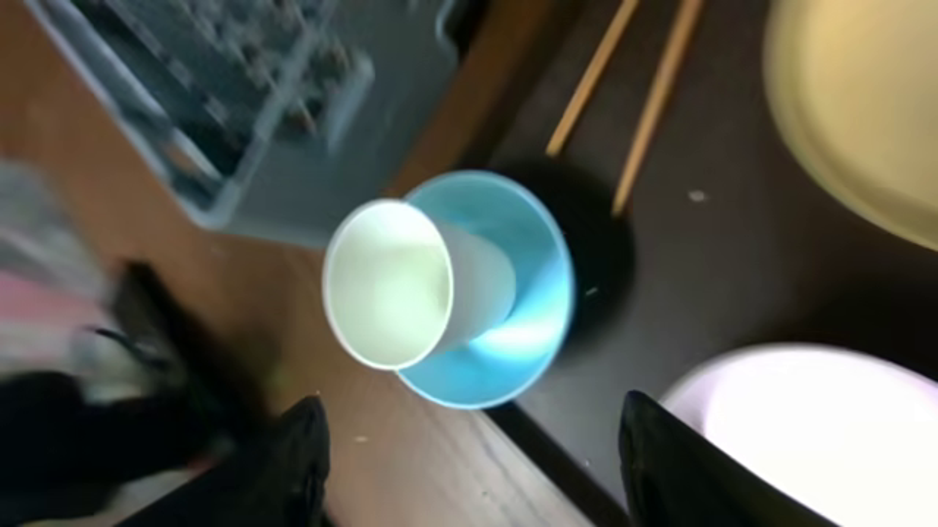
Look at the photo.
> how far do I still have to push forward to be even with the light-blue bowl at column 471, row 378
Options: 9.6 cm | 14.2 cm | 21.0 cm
14.2 cm
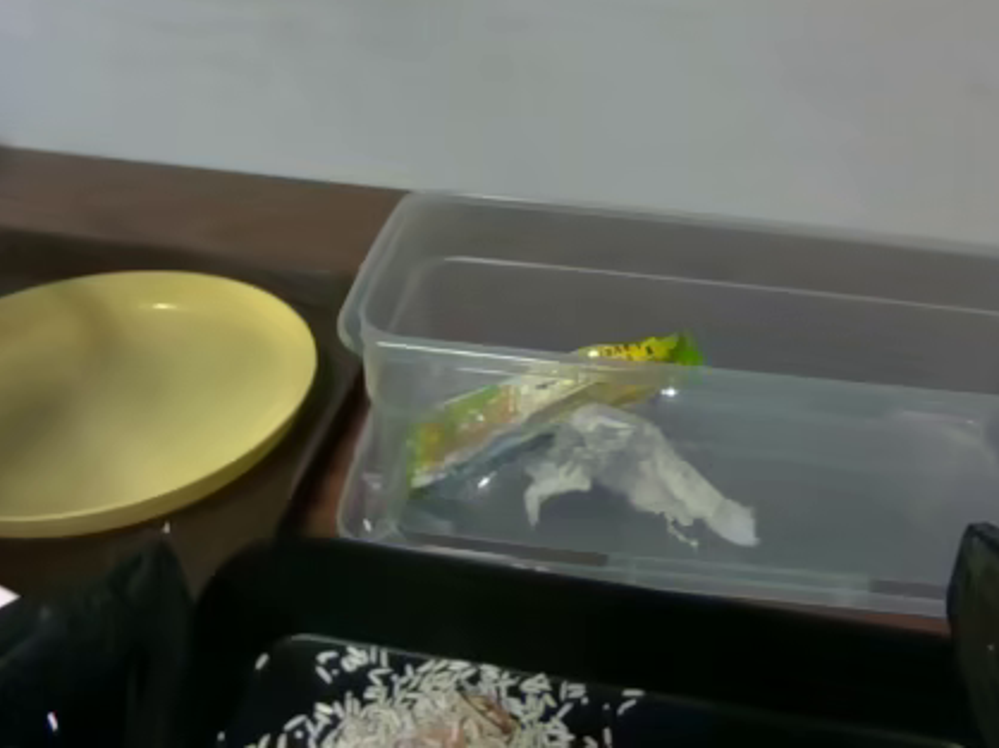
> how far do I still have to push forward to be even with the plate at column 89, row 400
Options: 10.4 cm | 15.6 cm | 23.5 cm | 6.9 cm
23.5 cm
